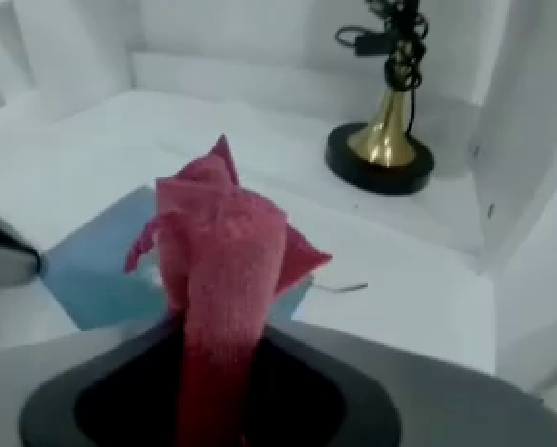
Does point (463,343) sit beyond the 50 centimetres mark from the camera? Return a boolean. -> false
